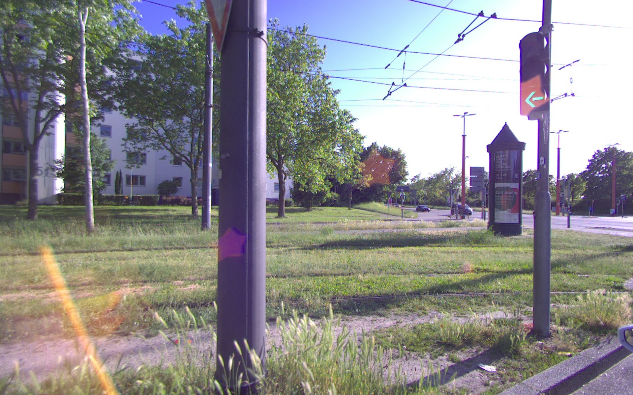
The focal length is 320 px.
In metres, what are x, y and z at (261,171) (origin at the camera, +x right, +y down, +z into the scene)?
(-0.38, -0.18, 2.18)

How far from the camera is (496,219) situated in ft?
52.4

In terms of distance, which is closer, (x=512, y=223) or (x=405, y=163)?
(x=512, y=223)

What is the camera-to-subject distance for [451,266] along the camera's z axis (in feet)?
25.2

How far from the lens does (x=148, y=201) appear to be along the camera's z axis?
121 feet

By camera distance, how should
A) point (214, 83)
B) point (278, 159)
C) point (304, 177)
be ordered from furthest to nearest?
point (304, 177), point (278, 159), point (214, 83)

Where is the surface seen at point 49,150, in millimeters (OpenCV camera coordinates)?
(-26687, -4746, 32177)

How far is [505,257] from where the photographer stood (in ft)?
28.3

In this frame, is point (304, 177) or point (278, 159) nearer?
point (278, 159)

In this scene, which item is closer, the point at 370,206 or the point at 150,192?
the point at 150,192

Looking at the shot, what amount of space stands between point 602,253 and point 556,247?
5.03 feet

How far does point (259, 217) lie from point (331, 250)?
6.79 meters

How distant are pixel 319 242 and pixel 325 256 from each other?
271 cm

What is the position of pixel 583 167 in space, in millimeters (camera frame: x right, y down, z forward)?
(61680, -7367, 75643)

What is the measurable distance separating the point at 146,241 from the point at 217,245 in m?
2.09

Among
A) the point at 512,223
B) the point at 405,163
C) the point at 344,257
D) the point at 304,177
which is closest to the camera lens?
the point at 344,257

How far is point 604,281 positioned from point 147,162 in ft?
146

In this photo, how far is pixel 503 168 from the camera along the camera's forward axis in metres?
15.8

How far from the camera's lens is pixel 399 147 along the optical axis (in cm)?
6654

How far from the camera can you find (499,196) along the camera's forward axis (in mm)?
15869

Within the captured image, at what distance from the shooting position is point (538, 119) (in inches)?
143

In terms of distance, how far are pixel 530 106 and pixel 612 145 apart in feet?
307

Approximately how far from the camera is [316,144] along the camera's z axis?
2958 centimetres
